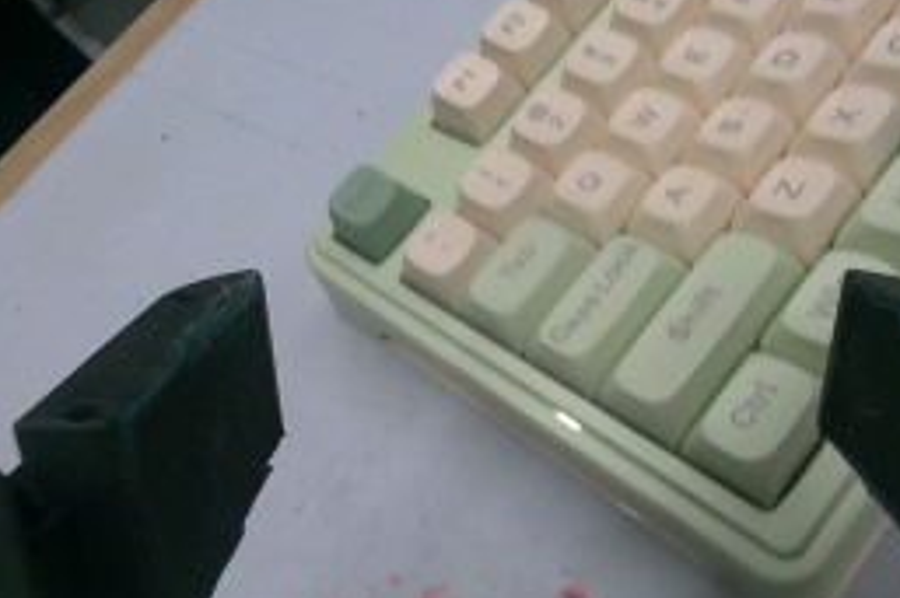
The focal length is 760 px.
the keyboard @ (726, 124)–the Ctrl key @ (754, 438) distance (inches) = 2.7
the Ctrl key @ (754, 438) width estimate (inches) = 0.6
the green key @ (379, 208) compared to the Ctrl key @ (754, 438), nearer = Ctrl key
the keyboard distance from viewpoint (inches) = 6.0
